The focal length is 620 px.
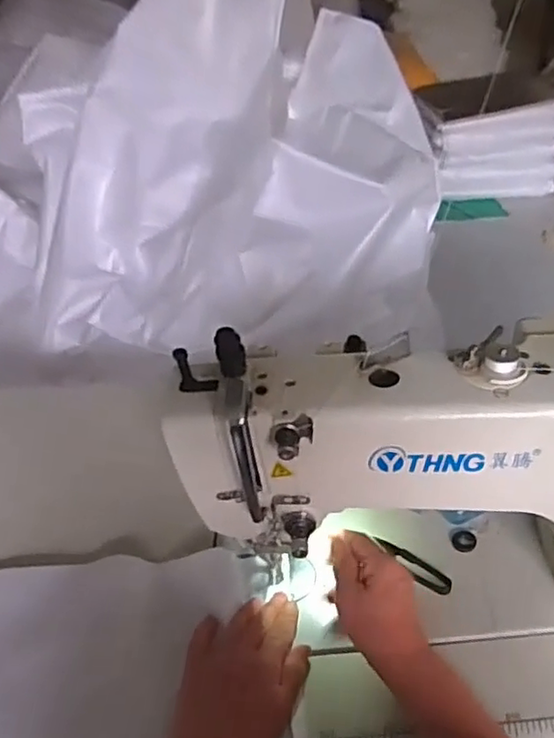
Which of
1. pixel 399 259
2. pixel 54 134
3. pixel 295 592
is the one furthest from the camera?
pixel 399 259

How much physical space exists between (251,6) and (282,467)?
87.8 cm

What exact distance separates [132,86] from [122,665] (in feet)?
2.96

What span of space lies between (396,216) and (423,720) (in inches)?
38.63

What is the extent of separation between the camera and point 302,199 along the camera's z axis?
1.18m

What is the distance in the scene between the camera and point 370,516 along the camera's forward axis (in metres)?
0.62

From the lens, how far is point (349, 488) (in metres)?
0.45

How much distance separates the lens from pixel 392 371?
451 millimetres

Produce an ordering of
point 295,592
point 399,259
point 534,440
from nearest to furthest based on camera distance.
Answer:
point 534,440, point 295,592, point 399,259

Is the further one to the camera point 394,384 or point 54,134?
point 54,134

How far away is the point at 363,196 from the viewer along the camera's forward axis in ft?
3.85

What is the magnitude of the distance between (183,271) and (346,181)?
34.1 centimetres

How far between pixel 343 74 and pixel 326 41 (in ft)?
0.23

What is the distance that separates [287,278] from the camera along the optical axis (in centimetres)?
106.1

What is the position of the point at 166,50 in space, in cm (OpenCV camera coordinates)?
(-13.6, -44.7, 113.6)

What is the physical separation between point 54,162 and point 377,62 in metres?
0.63

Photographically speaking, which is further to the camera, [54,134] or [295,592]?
[54,134]

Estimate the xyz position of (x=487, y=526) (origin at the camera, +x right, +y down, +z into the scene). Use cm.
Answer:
(22.0, 16.2, 59.4)

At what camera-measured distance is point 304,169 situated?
45.62 inches

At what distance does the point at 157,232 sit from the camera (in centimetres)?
115.6

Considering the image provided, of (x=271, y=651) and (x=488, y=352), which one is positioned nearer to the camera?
(x=488, y=352)

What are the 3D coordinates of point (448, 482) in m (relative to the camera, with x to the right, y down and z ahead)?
(0.129, 0.084, 0.435)

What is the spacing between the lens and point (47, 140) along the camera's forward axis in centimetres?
116.1
